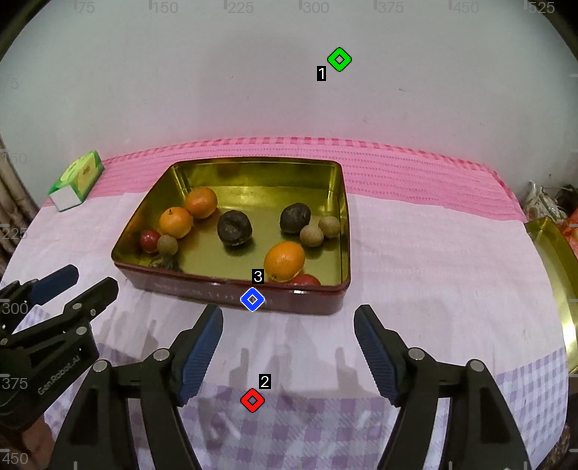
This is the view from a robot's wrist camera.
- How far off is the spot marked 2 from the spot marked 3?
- 8.7 centimetres
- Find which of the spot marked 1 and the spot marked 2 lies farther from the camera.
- the spot marked 1
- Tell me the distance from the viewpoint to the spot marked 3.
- 18.6 centimetres
